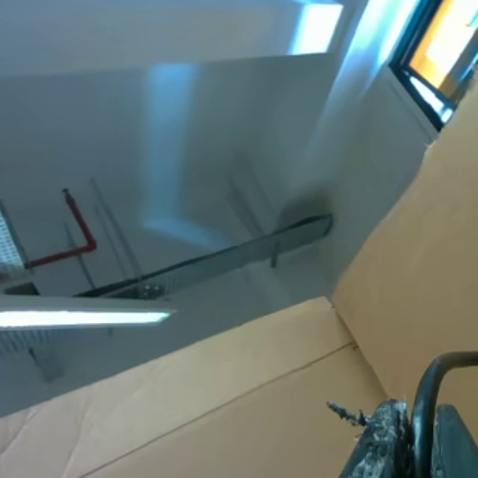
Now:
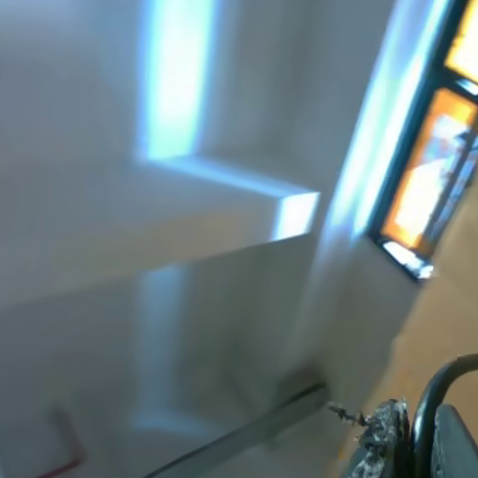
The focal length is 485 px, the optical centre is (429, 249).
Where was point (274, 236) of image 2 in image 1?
[293, 49]
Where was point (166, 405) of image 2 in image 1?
[173, 210]
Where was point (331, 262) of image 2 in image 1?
[349, 91]
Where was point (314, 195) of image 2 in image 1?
[339, 9]
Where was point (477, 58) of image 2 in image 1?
out of view
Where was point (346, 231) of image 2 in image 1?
[369, 58]
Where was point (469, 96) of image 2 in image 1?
out of view
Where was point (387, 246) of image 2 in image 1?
[413, 81]
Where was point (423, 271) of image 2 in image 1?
[444, 115]
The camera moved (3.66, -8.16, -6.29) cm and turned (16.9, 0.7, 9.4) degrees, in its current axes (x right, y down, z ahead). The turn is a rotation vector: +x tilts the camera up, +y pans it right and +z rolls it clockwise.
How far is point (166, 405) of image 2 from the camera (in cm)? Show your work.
Match in image 1: (173, 210)
Lens distortion: small
With the camera's turn undone = (173, 210) rotated by (-16.9, -0.7, -9.4) degrees = (166, 400)
Shift in y = 400 - 405 = -5 px, too small to triangulate
Estimated depth: about 427.3 cm
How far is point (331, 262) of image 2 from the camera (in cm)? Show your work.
Match in image 1: (349, 91)
Lens distortion: small
With the camera's turn undone = (349, 91) rotated by (-16.9, -0.7, -9.4) degrees = (334, 253)
Shift in y = 253 - 262 = -9 px, too small to triangulate
Estimated depth: about 368.8 cm
